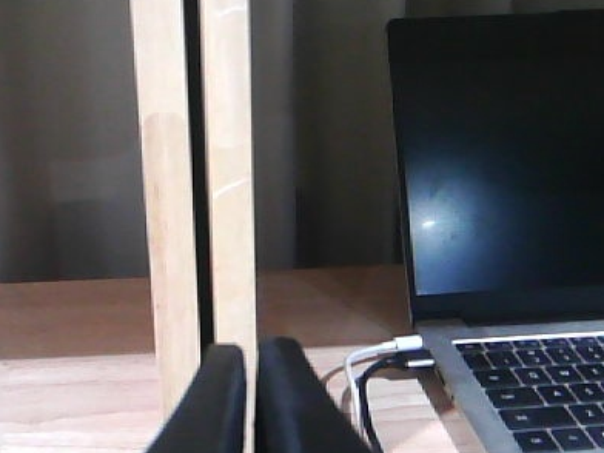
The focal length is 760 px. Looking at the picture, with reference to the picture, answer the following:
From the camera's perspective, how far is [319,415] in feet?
0.30

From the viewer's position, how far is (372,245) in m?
0.68

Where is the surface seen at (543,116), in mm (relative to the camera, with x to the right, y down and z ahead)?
(162, -75, 527)

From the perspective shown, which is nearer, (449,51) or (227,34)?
(227,34)

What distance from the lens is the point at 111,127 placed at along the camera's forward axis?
0.63 m

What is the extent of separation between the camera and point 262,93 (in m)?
0.63

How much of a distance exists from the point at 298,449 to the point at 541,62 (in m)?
0.49

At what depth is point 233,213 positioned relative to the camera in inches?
10.00

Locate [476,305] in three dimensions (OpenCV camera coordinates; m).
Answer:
(0.115, 0.052, 0.514)

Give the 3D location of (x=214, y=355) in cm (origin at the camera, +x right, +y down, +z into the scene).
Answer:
(-1.2, 1.8, 10.8)

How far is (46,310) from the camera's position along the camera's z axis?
0.56 meters

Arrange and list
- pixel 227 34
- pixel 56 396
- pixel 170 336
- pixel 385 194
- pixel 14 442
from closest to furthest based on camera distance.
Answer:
pixel 227 34
pixel 170 336
pixel 14 442
pixel 56 396
pixel 385 194

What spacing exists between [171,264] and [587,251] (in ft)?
1.17

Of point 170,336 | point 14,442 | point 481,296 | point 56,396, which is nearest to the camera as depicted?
point 170,336

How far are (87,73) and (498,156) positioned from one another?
0.33 meters

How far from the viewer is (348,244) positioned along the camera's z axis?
67.9cm

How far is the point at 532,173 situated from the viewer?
20.63 inches

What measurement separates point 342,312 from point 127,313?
6.21 inches

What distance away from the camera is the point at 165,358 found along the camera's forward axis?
0.26 metres

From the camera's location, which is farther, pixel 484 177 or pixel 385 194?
pixel 385 194

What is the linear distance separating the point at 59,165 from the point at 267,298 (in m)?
0.22

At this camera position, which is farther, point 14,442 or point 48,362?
point 48,362

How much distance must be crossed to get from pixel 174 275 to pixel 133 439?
0.608ft
